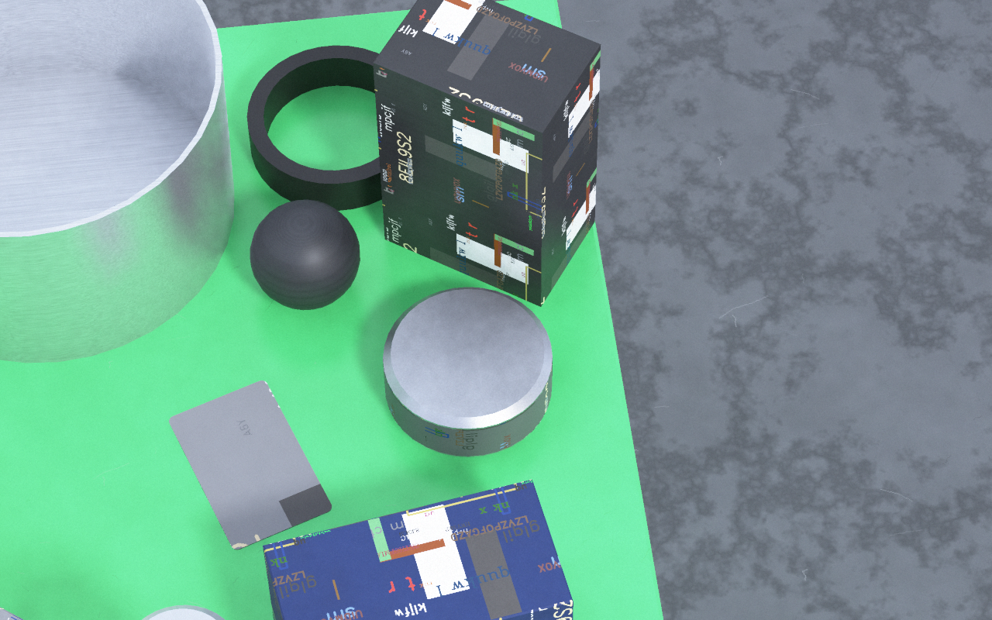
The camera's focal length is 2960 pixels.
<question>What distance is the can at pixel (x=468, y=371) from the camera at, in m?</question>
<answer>~1.47 metres</answer>
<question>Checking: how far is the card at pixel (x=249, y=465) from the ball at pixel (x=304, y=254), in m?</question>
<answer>~0.11 metres</answer>
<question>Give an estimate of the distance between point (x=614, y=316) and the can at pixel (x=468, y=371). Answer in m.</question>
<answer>~0.88 metres</answer>
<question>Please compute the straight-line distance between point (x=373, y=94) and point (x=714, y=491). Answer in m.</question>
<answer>~0.72 metres</answer>
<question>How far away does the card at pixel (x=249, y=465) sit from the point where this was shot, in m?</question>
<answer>~1.48 metres</answer>
